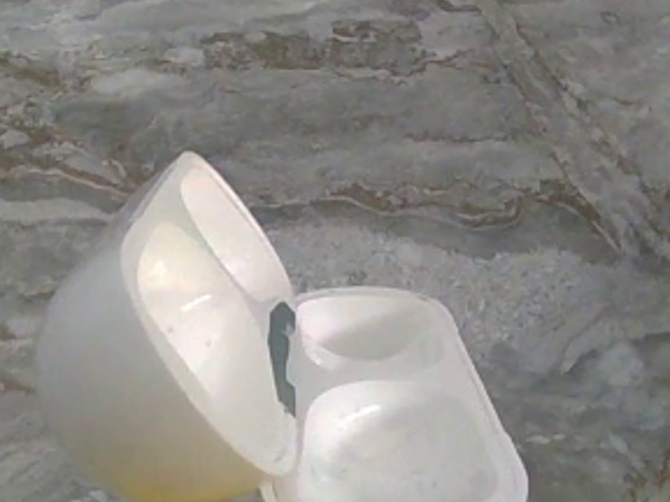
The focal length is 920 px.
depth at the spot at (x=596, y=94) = 47.5 cm
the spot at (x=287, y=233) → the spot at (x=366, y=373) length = 27.0 cm
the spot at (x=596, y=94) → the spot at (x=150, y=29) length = 23.1 cm
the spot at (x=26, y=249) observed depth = 31.6 cm
